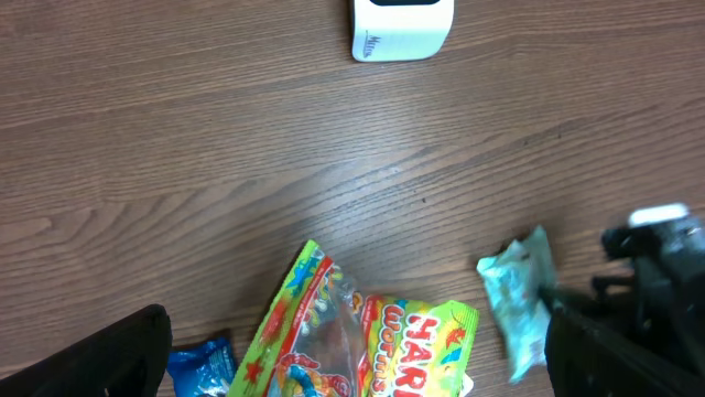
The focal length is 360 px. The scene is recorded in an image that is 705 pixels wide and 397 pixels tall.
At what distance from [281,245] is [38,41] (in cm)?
29.6

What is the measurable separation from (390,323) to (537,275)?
0.157m

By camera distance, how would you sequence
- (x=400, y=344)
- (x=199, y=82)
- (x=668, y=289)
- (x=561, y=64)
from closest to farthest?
1. (x=668, y=289)
2. (x=400, y=344)
3. (x=199, y=82)
4. (x=561, y=64)

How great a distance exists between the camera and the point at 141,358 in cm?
7.3

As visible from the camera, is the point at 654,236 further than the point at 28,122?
No

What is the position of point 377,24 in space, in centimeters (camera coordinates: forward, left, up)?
(30.8, -2.0, 15.1)

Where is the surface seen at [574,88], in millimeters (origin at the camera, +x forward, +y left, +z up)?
(386, -240, 121)

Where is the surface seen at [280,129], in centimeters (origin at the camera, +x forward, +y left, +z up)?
(35.0, 7.2, 6.8)

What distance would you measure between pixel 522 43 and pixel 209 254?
15.30 inches

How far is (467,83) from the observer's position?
373mm

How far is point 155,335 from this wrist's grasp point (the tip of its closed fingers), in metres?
0.046

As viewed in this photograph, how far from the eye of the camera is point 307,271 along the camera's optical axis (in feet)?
1.071

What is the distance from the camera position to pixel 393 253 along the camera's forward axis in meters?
0.355

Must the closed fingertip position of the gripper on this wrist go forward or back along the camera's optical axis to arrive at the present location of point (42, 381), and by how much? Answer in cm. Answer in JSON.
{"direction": "back", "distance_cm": 3.9}

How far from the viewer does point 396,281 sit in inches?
13.91

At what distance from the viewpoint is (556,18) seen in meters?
0.389

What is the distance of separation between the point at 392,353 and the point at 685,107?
16.66 inches

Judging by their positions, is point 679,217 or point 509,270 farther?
point 509,270

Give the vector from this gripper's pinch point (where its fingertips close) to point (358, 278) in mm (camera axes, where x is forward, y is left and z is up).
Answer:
(254, -6, -43)

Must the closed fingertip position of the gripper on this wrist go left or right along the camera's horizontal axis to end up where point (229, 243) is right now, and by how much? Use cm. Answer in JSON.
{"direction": "left", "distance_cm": 11.6}

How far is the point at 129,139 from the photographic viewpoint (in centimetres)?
33.5

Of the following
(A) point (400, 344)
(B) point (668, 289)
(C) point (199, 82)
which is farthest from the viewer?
(C) point (199, 82)

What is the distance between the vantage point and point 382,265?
1.157 feet

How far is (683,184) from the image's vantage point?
39.2cm

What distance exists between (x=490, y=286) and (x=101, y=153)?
1.295ft

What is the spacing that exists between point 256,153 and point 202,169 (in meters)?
0.053
